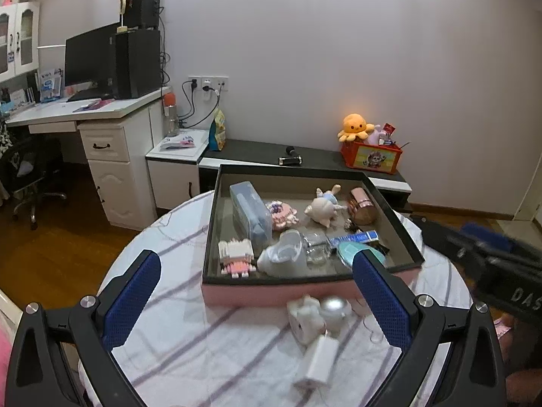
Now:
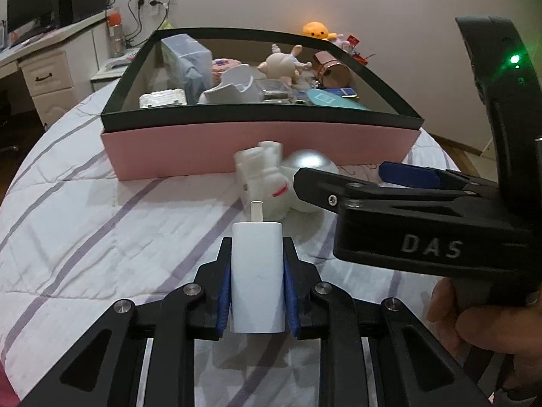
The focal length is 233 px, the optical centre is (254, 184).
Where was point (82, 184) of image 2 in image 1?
[178, 304]
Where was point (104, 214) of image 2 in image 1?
[198, 329]
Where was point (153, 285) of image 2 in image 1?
[232, 374]
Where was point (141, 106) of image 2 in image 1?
[221, 255]
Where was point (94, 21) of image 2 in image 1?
[151, 100]
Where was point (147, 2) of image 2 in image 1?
[200, 86]
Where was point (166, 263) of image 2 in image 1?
[240, 362]
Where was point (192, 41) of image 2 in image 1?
[256, 198]
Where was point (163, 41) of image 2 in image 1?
[231, 188]
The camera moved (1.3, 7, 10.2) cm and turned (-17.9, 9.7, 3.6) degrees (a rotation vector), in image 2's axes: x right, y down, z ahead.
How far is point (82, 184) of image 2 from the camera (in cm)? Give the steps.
Same point in image 1: (178, 304)
Lens distortion: too large to triangulate
Depth by eye ≈ 14.9 cm
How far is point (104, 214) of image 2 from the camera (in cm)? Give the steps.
Same point in image 1: (198, 329)
Lens distortion: too large to triangulate
Depth by eye ≈ 13.7 cm
